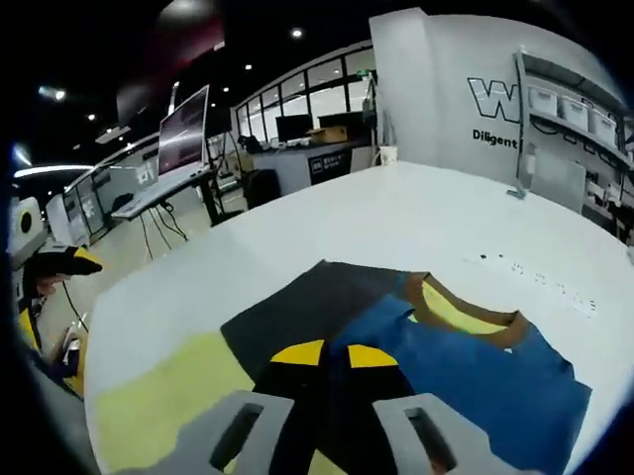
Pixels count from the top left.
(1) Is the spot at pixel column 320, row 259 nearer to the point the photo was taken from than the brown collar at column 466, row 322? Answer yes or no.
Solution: no
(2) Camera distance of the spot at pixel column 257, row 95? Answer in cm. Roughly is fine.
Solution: 440 centimetres, roughly.
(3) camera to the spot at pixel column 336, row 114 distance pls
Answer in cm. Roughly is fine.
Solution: 305 centimetres, roughly.
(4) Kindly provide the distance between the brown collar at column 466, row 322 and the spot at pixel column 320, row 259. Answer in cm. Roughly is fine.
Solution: Estimated: 20 centimetres.
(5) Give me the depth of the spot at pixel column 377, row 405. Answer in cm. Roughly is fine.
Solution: It's roughly 5 centimetres from the lens.
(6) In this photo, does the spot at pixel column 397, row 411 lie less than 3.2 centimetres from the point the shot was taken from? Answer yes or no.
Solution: no
